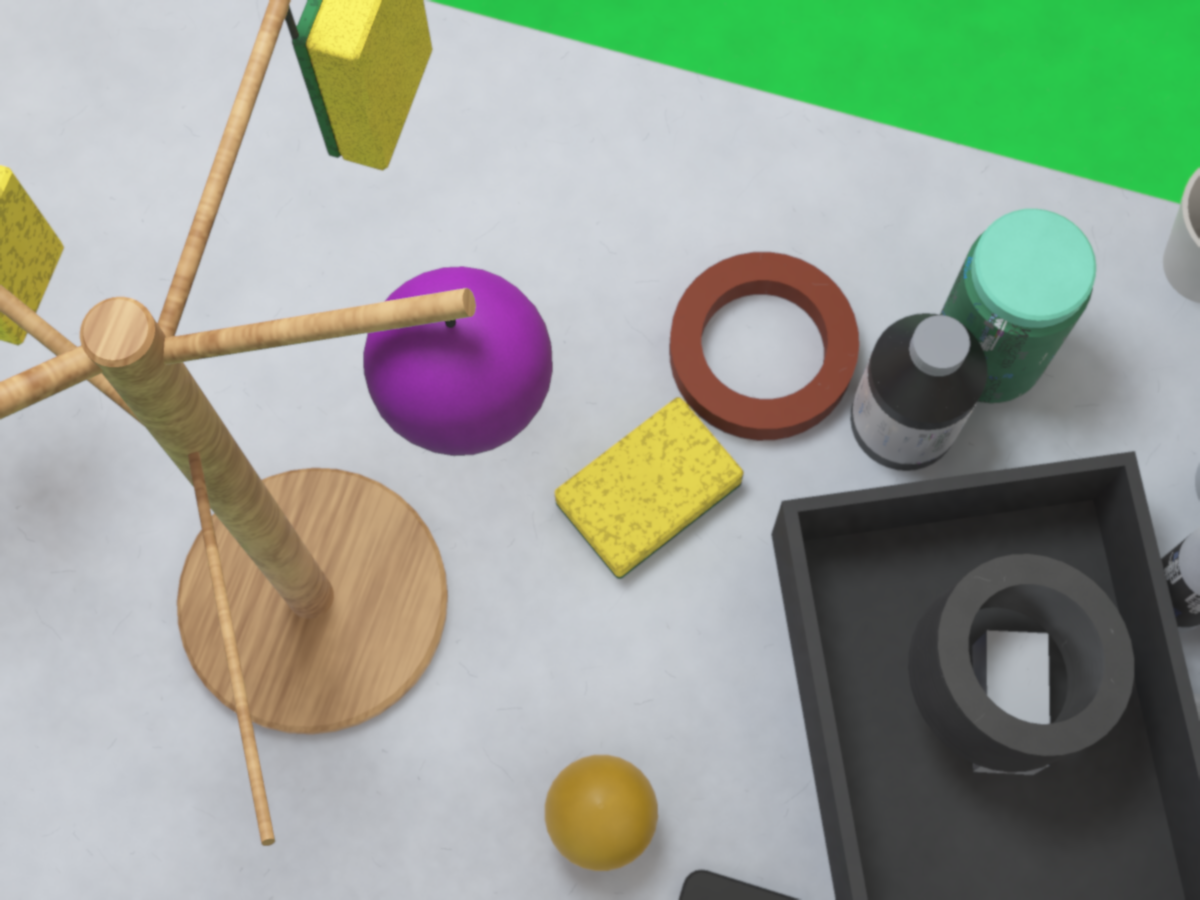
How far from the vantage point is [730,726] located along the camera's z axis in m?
1.061

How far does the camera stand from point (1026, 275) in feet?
3.253

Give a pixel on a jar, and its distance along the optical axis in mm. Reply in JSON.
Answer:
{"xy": [1022, 295], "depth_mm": 988}

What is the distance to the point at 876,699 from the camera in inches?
41.76

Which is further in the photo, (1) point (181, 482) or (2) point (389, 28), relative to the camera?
(1) point (181, 482)

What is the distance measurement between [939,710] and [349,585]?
345 millimetres

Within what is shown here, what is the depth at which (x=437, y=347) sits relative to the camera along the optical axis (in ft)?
2.116

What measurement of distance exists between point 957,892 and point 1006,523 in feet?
0.711

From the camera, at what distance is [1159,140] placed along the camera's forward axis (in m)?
1.891

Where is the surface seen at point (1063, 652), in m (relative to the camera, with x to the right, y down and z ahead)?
(0.258, 0.113, 1.026)

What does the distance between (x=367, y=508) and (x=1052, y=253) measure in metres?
0.417

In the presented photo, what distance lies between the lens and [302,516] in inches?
42.76

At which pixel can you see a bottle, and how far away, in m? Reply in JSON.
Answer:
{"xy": [917, 391], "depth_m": 1.005}

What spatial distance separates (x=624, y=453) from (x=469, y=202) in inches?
7.86

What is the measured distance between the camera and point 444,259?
3.767ft

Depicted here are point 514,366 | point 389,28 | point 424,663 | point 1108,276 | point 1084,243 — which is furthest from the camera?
point 1108,276

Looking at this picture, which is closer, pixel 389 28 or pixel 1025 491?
pixel 389 28

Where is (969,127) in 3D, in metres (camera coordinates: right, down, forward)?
(0.381, -0.332, 1.897)

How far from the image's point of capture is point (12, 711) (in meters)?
1.068
